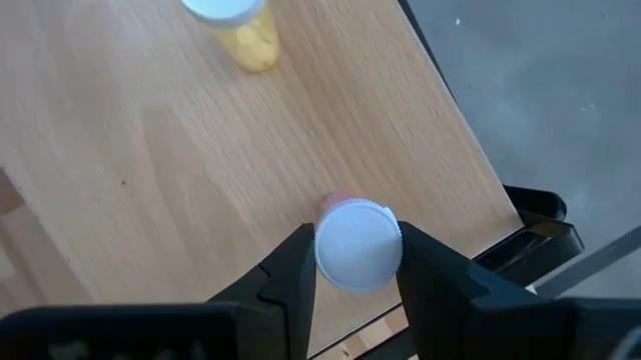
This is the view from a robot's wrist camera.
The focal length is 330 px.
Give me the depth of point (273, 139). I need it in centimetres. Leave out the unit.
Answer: 15.6
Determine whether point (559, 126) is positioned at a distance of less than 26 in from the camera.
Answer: no
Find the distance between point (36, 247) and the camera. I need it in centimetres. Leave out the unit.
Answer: 29.3
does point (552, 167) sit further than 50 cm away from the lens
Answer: yes
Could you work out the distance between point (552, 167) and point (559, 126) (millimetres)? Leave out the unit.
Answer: 153
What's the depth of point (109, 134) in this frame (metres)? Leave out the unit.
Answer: 0.148
